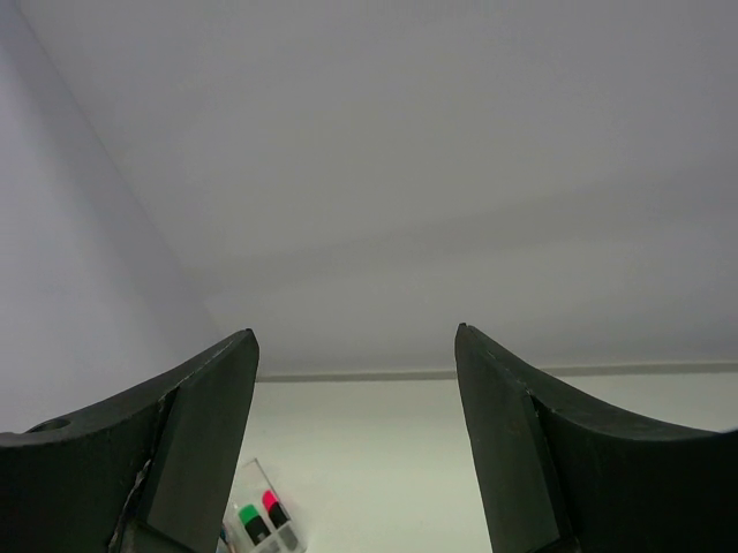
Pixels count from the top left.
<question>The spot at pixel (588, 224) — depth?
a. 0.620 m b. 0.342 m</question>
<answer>a. 0.620 m</answer>
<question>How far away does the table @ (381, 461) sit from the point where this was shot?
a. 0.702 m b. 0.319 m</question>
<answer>a. 0.702 m</answer>
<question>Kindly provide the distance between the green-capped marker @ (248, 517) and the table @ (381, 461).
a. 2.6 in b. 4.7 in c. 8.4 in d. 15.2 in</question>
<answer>c. 8.4 in</answer>
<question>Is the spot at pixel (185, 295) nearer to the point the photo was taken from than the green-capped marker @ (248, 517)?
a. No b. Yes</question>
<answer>a. No</answer>
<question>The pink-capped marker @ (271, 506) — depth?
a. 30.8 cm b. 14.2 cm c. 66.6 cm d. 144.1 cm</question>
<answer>c. 66.6 cm</answer>
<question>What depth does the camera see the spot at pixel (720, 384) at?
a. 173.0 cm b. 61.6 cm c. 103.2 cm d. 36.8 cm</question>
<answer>b. 61.6 cm</answer>
